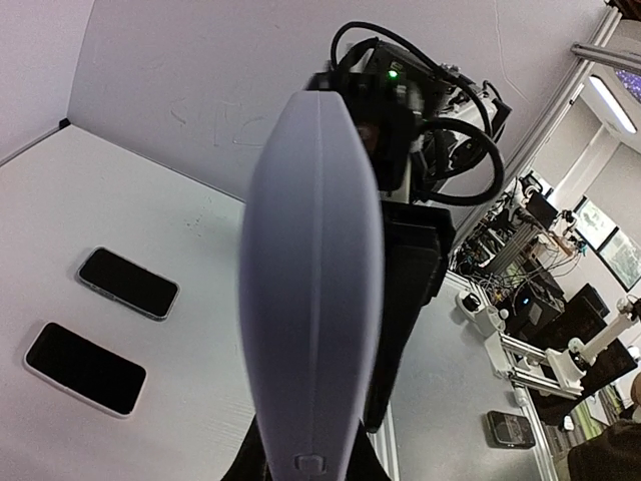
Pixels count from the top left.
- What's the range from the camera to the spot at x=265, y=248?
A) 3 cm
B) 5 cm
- B
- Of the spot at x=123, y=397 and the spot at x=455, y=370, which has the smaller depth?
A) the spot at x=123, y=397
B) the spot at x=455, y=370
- A
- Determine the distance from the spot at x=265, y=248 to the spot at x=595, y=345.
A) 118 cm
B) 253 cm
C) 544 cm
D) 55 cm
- A
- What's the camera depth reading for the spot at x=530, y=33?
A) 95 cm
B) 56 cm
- B
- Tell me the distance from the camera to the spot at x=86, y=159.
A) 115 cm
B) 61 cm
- B
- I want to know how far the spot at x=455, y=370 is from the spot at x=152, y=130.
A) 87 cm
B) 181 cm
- A
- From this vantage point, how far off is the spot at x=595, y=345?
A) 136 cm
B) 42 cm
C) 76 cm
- C
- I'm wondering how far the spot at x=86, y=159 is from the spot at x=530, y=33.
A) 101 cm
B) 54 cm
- A
